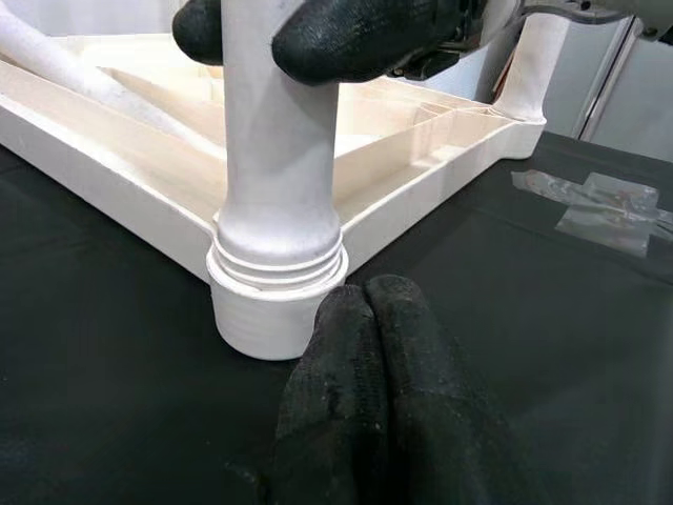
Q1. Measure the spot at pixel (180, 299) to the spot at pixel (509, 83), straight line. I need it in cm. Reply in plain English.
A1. Roughly 40.9 centimetres.

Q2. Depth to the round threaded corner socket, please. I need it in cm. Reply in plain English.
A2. The depth is 14.4 centimetres.

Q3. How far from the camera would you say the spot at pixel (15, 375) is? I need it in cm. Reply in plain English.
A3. Depth: 14.5 centimetres.

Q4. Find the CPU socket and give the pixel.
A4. No CPU socket in view, so I can't say.

